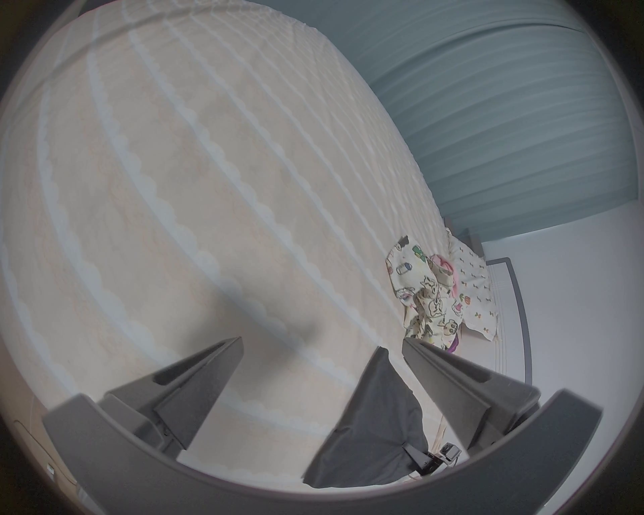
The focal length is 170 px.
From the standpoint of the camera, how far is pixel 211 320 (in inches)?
4.76

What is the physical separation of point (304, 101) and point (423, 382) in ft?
1.377

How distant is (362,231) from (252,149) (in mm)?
207

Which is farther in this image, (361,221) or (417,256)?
(417,256)

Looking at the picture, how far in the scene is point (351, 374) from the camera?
0.698 ft

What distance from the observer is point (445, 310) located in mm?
334

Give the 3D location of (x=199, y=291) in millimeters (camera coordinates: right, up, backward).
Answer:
(-97, -27, -119)

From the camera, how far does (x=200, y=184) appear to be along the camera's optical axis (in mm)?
131

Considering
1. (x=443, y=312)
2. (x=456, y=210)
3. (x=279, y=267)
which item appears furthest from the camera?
(x=456, y=210)

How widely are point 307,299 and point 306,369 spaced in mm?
78

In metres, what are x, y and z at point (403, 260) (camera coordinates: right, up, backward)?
(0.176, -0.005, -0.353)

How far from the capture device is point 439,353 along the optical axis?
0.210 feet

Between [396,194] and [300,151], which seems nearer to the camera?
[300,151]

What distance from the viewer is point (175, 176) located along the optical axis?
4.55 inches

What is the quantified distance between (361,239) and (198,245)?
0.232 metres

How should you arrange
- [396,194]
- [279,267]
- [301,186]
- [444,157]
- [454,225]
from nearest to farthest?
[279,267]
[301,186]
[396,194]
[444,157]
[454,225]

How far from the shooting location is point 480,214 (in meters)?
1.176

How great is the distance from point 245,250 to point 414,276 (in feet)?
1.022

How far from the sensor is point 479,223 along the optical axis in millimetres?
1234

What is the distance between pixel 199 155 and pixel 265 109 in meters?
0.135

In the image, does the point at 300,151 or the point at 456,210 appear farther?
the point at 456,210

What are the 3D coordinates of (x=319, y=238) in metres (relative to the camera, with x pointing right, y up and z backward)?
(-0.002, 0.024, -0.220)

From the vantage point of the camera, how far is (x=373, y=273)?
292 millimetres
